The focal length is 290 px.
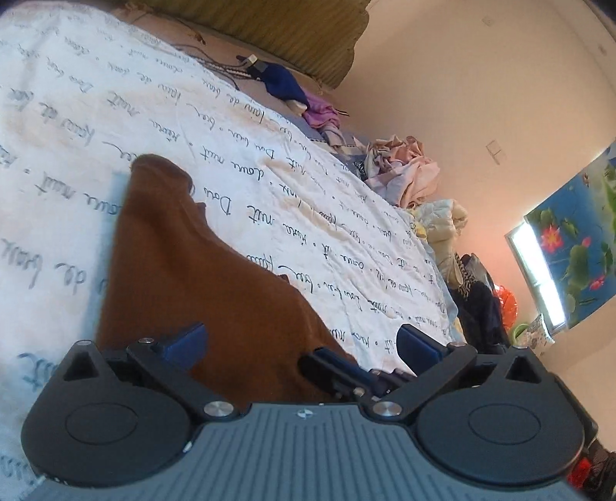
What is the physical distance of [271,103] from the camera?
716 millimetres

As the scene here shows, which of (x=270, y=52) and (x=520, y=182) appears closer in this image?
(x=270, y=52)

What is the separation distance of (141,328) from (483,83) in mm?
2347

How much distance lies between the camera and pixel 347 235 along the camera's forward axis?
0.45m

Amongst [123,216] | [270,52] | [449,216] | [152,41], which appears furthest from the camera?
[270,52]

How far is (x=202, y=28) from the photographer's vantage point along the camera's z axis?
699mm

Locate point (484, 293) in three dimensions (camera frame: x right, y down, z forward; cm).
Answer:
(68.8, 13.6, 93.2)

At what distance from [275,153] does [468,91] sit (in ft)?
6.57

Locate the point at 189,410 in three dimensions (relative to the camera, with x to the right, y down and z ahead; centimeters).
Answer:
(-2.9, 3.9, 6.2)

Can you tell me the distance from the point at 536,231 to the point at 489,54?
1.39m

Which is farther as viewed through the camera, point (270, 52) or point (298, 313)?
point (270, 52)

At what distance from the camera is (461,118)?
166.1 cm

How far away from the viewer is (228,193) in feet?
0.97

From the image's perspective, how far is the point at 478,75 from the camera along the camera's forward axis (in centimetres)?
148.3

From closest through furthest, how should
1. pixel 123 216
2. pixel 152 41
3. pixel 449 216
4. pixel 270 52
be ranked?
pixel 123 216 → pixel 152 41 → pixel 449 216 → pixel 270 52

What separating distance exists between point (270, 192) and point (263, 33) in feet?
3.42

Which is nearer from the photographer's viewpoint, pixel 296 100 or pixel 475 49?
pixel 296 100

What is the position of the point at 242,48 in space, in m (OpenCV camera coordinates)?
(-0.226, -0.778, 0.842)

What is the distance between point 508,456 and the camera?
0.04m

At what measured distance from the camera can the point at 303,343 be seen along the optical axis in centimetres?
22.1

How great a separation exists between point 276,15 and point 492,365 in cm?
130.1

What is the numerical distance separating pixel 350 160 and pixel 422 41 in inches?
61.33

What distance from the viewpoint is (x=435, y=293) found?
611mm
